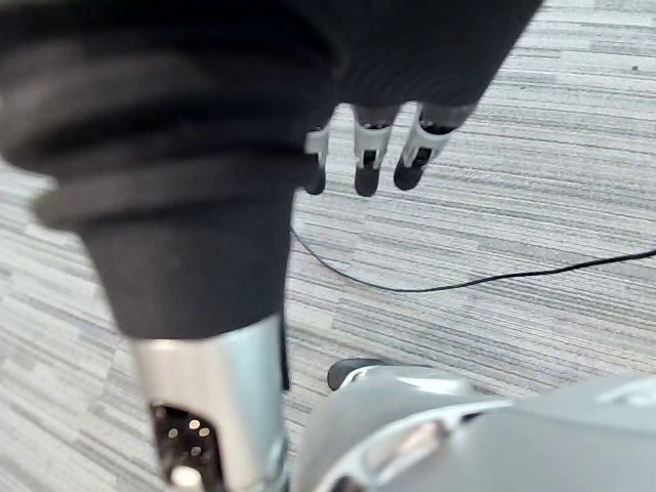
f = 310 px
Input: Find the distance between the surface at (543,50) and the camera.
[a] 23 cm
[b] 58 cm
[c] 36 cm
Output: b
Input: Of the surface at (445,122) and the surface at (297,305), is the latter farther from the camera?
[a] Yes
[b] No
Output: a
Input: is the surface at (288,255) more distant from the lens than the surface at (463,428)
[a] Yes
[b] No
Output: b
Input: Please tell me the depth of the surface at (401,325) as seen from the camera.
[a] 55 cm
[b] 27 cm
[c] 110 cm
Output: a
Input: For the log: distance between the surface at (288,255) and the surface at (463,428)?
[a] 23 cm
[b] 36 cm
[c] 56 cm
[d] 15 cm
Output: d
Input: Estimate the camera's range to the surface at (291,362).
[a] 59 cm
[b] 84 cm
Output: a
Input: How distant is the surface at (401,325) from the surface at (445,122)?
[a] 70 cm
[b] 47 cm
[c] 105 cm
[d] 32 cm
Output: b
